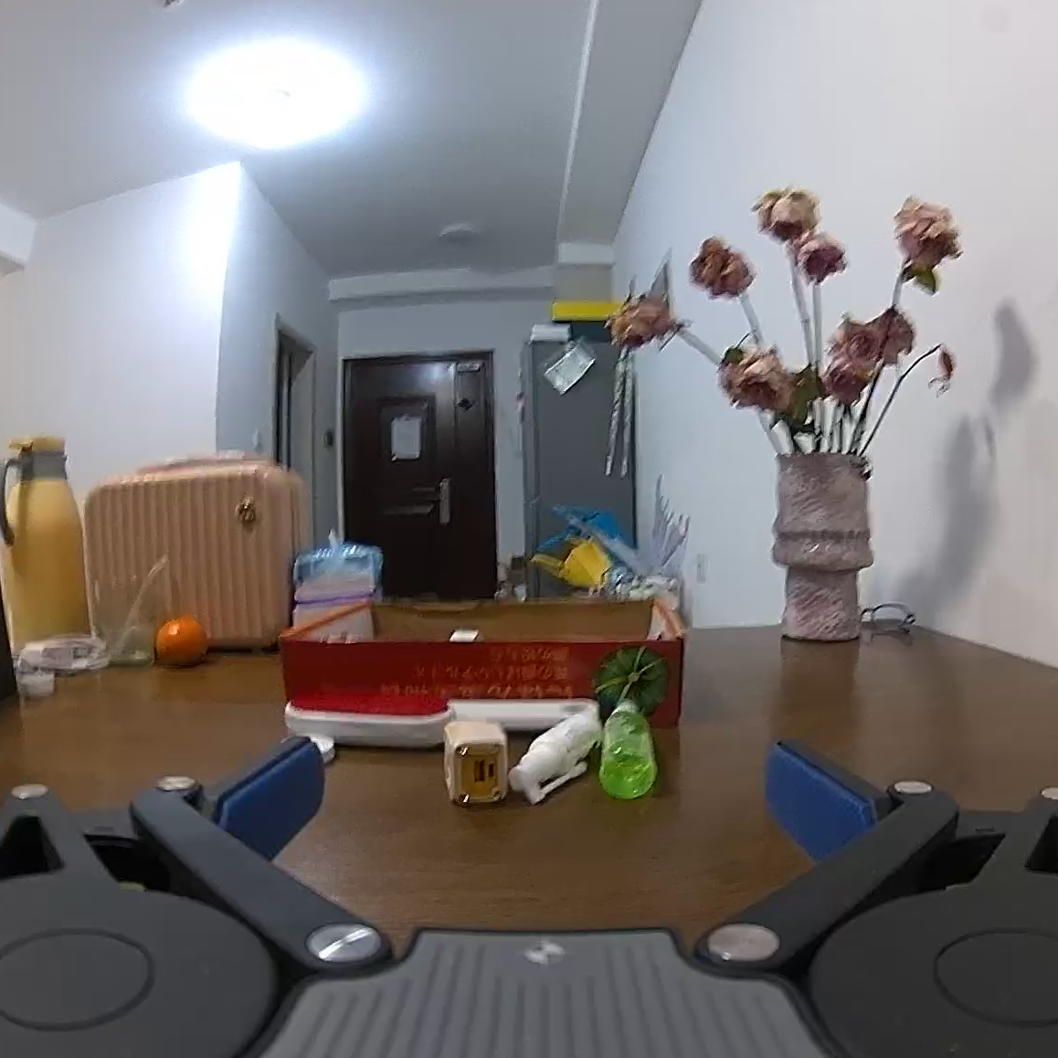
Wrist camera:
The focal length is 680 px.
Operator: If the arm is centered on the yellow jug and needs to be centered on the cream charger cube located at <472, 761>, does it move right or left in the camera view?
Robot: right
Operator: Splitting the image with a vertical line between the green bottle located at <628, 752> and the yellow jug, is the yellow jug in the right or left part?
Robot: left
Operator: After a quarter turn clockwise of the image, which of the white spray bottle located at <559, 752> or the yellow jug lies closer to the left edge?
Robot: the white spray bottle
